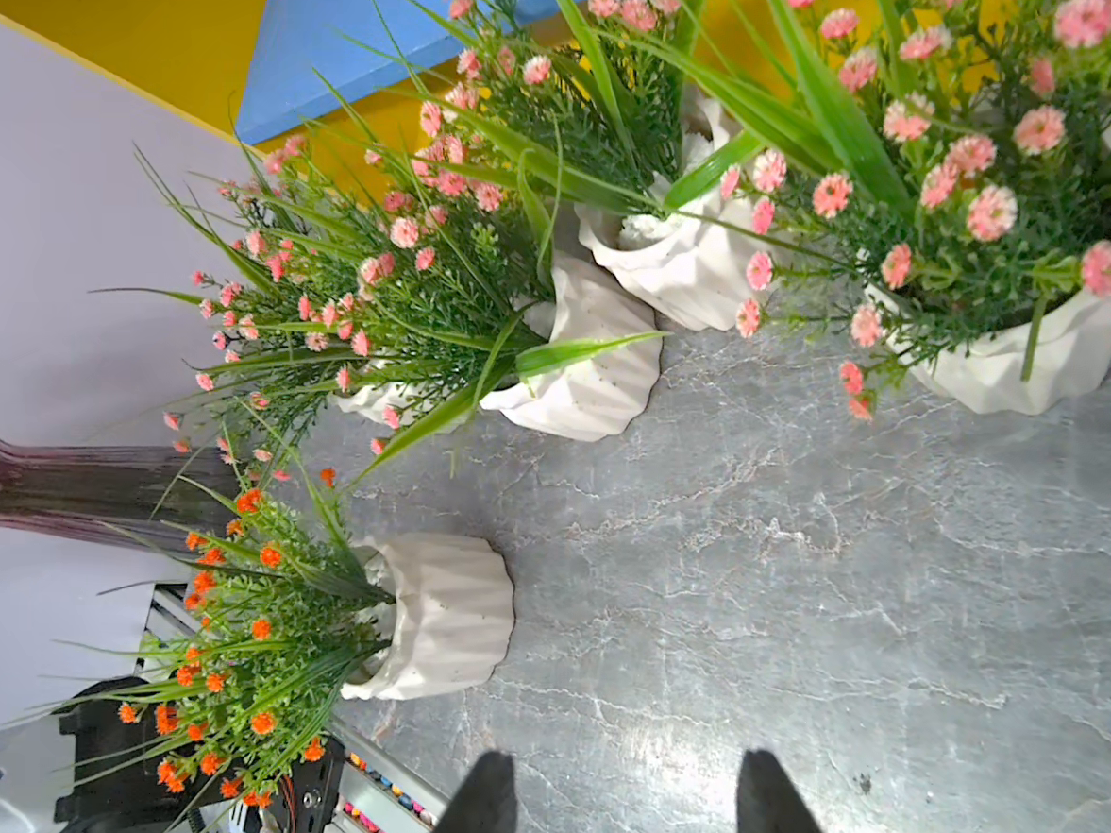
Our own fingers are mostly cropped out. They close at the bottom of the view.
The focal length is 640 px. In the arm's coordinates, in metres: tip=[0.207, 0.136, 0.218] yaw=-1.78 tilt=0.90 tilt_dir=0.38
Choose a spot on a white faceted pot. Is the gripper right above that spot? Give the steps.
White faceted pot: at (681, 271)
Going straight down, the gripper lands at: (916, 673)
Error right in the image ≈ -0.070 m
Error up in the image ≈ 0.162 m
Image right, in the arm's axes = (cos(yaw), sin(yaw)) = (cos(-1.78), sin(-1.78)) = (-0.208, -0.978)
Image up, in the arm's axes = (-sin(yaw), cos(yaw)) = (0.978, -0.208)
Move = error right × image right + error up × image up = -0.070 × (-0.208, -0.978) + 0.162 × (0.978, -0.208) = (0.173, 0.035) m
Target = tip + move = (0.207, 0.136) + (0.173, 0.035) = (0.380, 0.171) m
Distance to move = √(0.173² + 0.035²) = 0.177 m
Lined up (within 0.02 m)? 0.177 ≥ 0.02, so no
